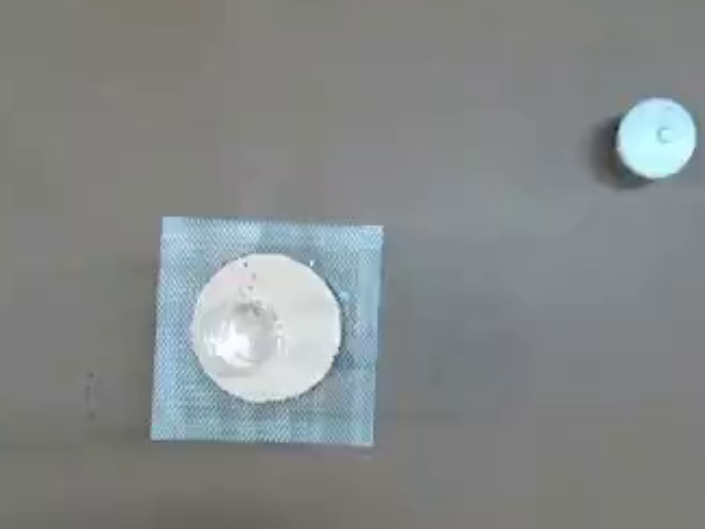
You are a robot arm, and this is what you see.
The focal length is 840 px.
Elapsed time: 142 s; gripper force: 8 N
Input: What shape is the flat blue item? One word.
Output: Square
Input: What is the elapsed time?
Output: The elapsed time is 142 s.
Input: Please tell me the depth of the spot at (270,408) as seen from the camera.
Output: 47 centimeters
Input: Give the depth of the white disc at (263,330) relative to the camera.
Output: 46 centimeters
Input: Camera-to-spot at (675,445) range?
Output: 59 centimeters
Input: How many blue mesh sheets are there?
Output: There is one blue mesh sheet.
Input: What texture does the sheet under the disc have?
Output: A fine mesh weave
